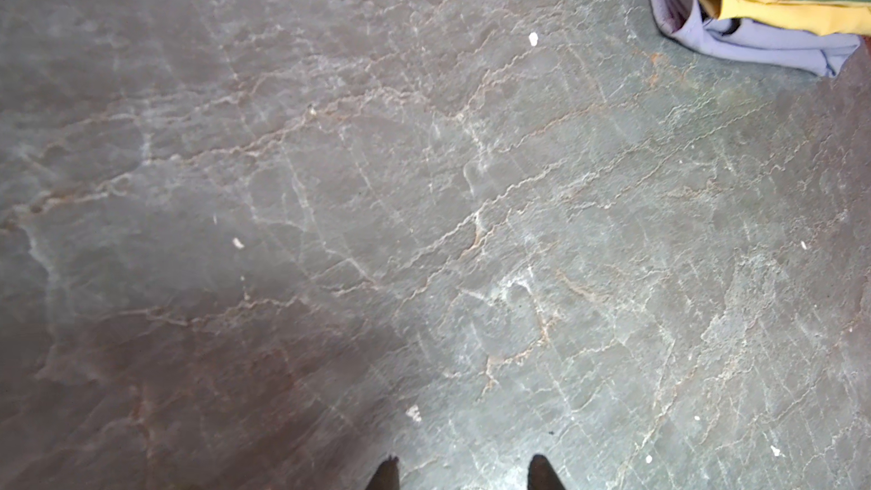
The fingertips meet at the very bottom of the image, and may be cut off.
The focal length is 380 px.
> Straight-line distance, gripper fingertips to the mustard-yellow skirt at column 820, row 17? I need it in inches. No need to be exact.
Close to 14 inches.
